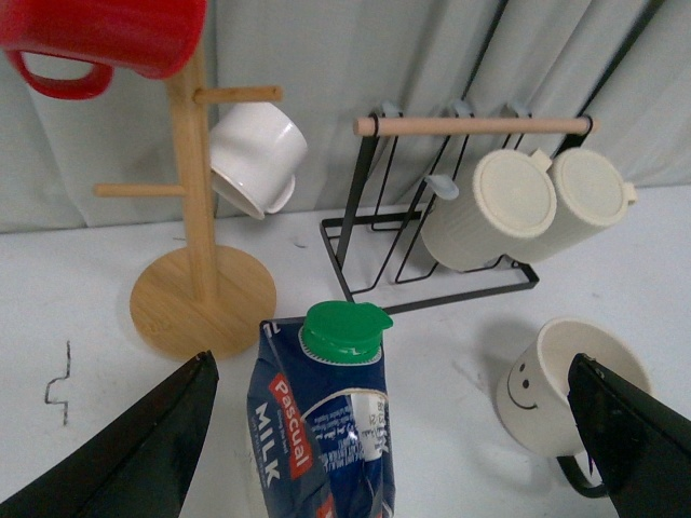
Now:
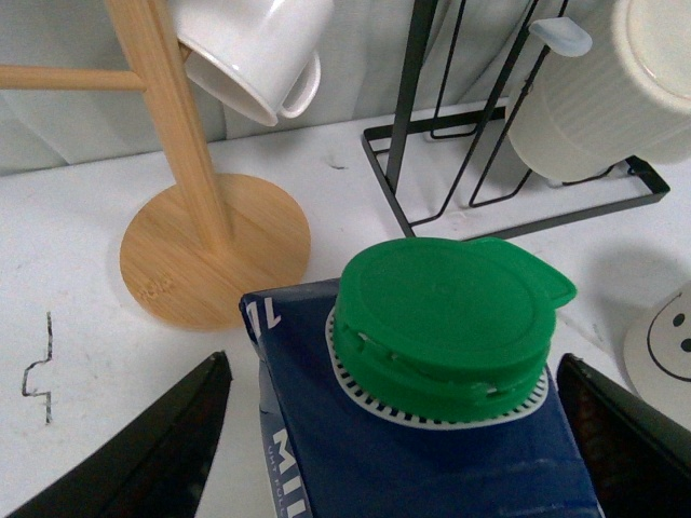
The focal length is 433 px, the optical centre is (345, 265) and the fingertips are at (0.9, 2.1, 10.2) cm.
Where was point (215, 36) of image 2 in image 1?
[233, 166]
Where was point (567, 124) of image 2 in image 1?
[454, 234]
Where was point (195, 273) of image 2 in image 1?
[188, 318]
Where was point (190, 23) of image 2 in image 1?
[219, 158]
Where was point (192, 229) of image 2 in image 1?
[188, 284]
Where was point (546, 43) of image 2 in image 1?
[434, 190]
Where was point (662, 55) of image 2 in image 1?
[499, 203]
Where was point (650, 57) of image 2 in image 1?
[493, 203]
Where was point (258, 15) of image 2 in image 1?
[261, 155]
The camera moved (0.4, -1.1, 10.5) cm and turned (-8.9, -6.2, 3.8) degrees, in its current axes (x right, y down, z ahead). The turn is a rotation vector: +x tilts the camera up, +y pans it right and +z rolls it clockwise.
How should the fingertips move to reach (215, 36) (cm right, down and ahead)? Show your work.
Match in image 1: (233, 166)
Lens distortion: small
With the camera's turn undone = (233, 166) rotated by (8.9, 6.2, -3.8) degrees = (269, 102)
Parallax in y = 102 - 36 = 66 px
Pixels from centre = 102 - 265 = -163 px
Depth = (focal length * move down - pixels from centre * move ahead) / parallax = (433 * (-1.1) - (-163) * 10.5) / 66 = (-476.3 - (-1711.5)) / 66 = 1235.2 / 66 = 18.7 cm
Right of the camera: about -5.6 cm
Down from the camera: about -10.1 cm
Offset = (right, down, depth) - fingertips = (-5.6, -10.1, 18.7) - (0.9, 2.1, 10.2) = (-6.5, -12.2, 8.5) cm
Between the fingers? no
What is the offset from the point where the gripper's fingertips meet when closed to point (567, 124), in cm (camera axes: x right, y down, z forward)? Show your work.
Match in image 1: (454, 234)
Lens distortion: small
With the camera's turn undone = (454, 234) rotated by (8.9, 6.2, -3.8) degrees = (504, 153)
Parallax in x = 504 - 567 = -63 px
Pixels from centre = 504 - 345 = 159 px
Depth = (focal length * move right - pixels from centre * move ahead) / parallax = (433 * 0.4 - 159 * 10.5) / (-63) = (173.2 - 1669.5) / (-63) = -1496.3 / (-63) = 23.8 cm
Right of the camera: about 12.4 cm
Down from the camera: about -7.9 cm
Offset = (right, down, depth) - fingertips = (12.4, -7.9, 23.8) - (0.9, 2.1, 10.2) = (11.5, -10.0, 13.6) cm
Between the fingers? no
